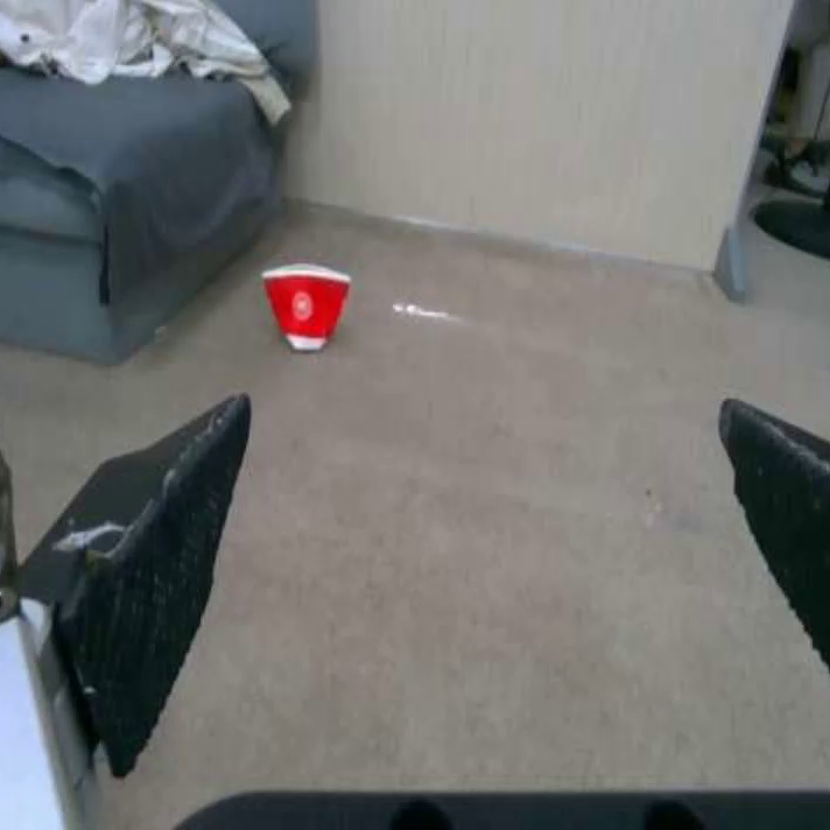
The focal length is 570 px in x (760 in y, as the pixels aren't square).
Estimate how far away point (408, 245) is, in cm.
141.5
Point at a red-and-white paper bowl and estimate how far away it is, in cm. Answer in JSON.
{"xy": [306, 295], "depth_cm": 100.2}
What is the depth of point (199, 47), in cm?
112.2
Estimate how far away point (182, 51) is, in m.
1.113
